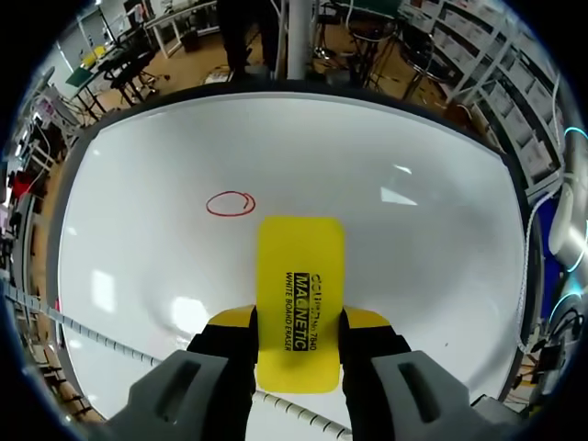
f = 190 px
What distance separates the red circle near (x=229, y=202) from the camera? Use a full sentence. -> The photo places the red circle near (x=229, y=202) at a depth of 16.7 centimetres.
Which object has the greater depth, the point at (x=201, y=265) or the eraser near (x=300, y=294)? Use a full sentence. -> Of the pair the point at (x=201, y=265) and the eraser near (x=300, y=294), the one farther out is the point at (x=201, y=265).
Depth reading at the point at (x=452, y=163)? Use a full sentence. -> Seen from the camera, the point at (x=452, y=163) lies at a depth of 19.8 centimetres.
Quick one: the point at (x=274, y=291) or the point at (x=139, y=170), which is farther out from the camera? Use a full sentence. -> Seen from the camera, of the point at (x=139, y=170) and the point at (x=274, y=291) the further one is the point at (x=139, y=170).
The point at (x=387, y=199) vs the point at (x=275, y=101): is the first one farther from the camera? Reply YES or NO. -> NO
Compute the depth of the point at (x=382, y=219) in camera coordinates. Use a full sentence. -> Relative to the camera, the point at (x=382, y=219) sits at a depth of 17.1 centimetres.
